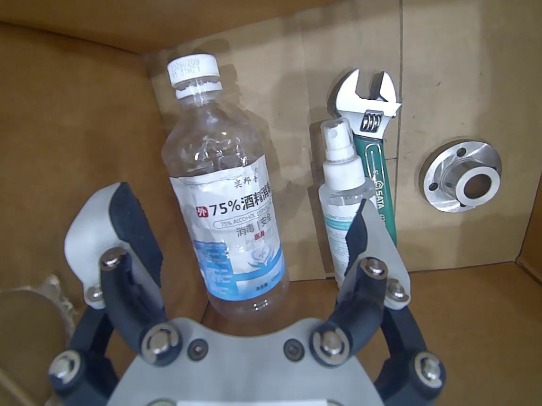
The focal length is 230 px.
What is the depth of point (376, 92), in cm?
15.5
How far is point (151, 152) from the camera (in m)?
0.176
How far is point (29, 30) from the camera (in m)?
0.096
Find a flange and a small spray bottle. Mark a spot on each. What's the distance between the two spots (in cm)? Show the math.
Flange: pixel (459, 177), depth ~ 15.8 cm
Small spray bottle: pixel (345, 187), depth ~ 16.2 cm
Offset across the image ~ 8.5 cm
Depth offset = 16.2 - 15.8 = 0.4 cm
Straight-line distance = sqrt(offset across the image**2 + depth offset**2) = sqrt(8.5**2 + 0.4**2) = 8.5 cm
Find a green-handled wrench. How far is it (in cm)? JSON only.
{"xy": [369, 116], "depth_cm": 15.9}
